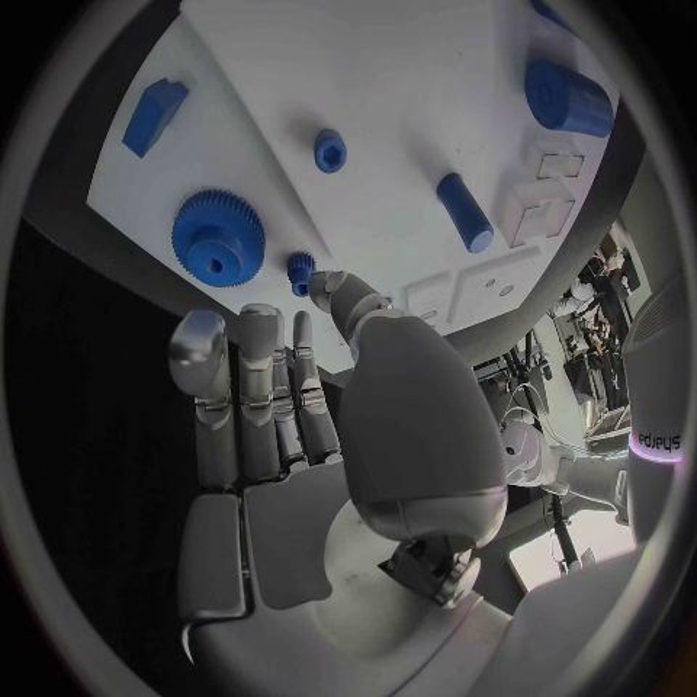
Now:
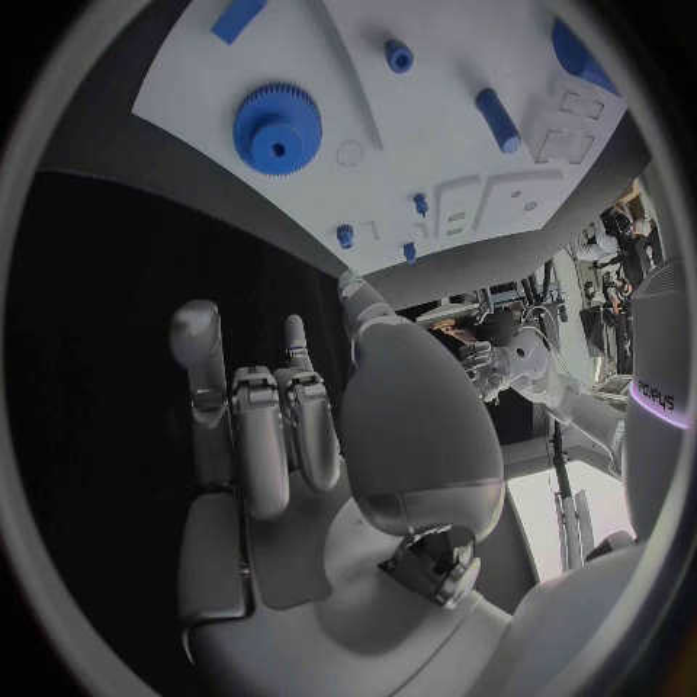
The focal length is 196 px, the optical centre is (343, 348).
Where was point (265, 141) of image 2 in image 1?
[200, 256]
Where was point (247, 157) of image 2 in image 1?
[189, 268]
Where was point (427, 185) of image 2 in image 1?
[393, 289]
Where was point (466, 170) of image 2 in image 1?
[435, 268]
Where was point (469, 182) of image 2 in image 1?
[439, 280]
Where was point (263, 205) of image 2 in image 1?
[219, 309]
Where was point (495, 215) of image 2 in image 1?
[470, 307]
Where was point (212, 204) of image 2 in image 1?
[169, 302]
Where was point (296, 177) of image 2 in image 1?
[247, 287]
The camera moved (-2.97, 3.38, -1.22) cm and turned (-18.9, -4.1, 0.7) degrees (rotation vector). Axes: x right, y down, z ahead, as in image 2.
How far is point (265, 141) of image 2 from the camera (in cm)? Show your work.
Same point in image 1: (200, 256)
Lens distortion: too large to triangulate
Depth ~ 8.9 cm
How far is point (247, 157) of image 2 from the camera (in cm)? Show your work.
Same point in image 1: (189, 268)
Lens distortion: too large to triangulate
Depth ~ 10.3 cm
